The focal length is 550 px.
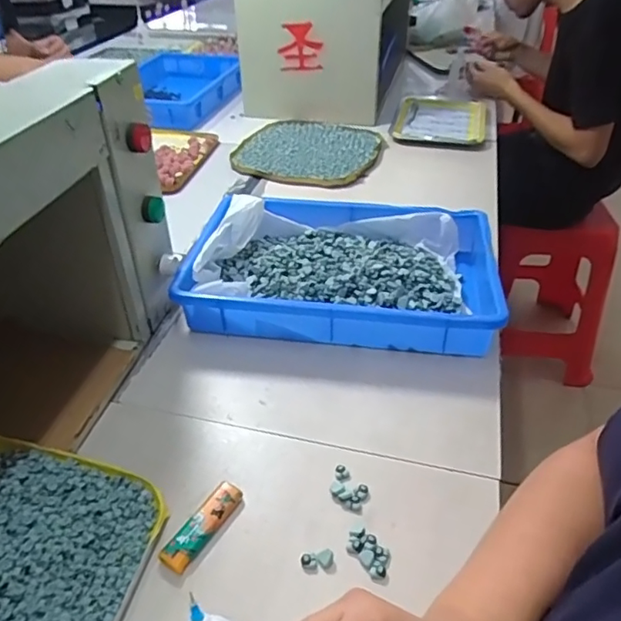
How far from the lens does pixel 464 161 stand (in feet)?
3.537

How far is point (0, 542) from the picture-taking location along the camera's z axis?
15.96 inches

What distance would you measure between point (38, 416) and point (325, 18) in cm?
90.6

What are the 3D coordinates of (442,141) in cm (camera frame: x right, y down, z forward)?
(26.7, -34.1, 110.4)

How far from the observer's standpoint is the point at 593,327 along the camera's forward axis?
1609mm

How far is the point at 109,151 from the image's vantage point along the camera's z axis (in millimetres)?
505

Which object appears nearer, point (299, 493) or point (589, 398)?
point (299, 493)

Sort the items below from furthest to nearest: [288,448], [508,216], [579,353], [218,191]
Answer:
[579,353] → [508,216] → [218,191] → [288,448]

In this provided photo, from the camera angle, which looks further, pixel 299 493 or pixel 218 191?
pixel 218 191

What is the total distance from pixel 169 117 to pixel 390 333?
834 mm

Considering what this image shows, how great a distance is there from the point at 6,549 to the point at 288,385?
28.2cm

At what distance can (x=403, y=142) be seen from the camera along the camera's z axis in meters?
1.108

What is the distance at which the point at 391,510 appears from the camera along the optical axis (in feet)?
1.492

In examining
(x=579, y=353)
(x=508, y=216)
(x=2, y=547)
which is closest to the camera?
(x=2, y=547)

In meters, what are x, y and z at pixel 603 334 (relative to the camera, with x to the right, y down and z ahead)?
(0.865, 0.072, 1.613)

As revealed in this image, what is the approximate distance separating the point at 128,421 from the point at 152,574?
15.8 cm

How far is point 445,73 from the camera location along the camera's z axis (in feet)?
5.112

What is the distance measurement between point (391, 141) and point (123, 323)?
28.04 inches

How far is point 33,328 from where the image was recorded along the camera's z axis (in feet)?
2.080

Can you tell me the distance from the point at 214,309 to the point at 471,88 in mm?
1040

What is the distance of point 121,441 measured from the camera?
0.501 metres

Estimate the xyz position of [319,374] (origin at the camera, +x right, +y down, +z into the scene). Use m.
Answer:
(0.010, 0.068, 0.588)

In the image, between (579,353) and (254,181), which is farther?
(579,353)
